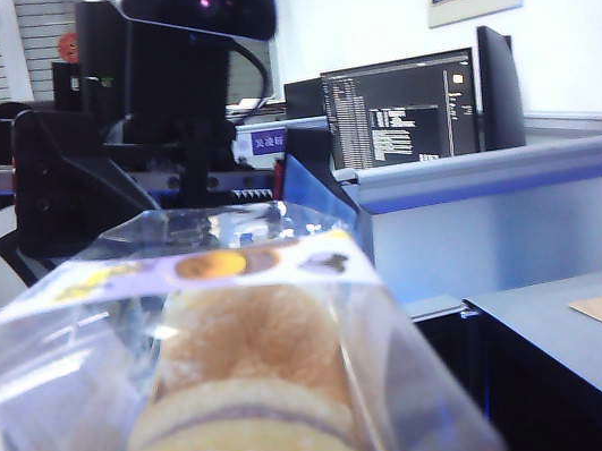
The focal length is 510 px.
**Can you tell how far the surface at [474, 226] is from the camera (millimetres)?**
It's roughly 625 millimetres from the lens.

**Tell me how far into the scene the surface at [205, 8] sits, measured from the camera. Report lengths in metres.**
It's about 0.219 metres away.

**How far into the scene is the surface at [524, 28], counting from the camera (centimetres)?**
The surface at [524, 28] sits about 119.1 centimetres away.

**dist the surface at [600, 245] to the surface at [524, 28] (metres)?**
My estimate is 0.704 metres.

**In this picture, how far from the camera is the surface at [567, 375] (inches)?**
I'd estimate 13.5 inches.

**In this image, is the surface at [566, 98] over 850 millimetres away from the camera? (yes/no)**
yes

